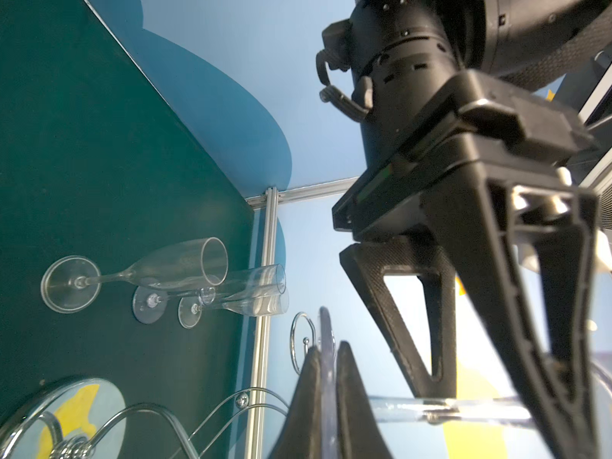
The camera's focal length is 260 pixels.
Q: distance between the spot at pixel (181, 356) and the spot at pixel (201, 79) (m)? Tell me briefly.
Looks like 0.563 meters.
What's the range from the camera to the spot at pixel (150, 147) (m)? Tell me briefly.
0.520 meters from the camera.
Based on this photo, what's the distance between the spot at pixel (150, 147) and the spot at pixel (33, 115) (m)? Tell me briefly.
I'd say 0.181 meters.
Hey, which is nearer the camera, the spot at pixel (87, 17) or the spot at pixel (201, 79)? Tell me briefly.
The spot at pixel (87, 17) is in front.
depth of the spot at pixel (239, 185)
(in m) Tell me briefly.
Estimated at 0.921 meters.
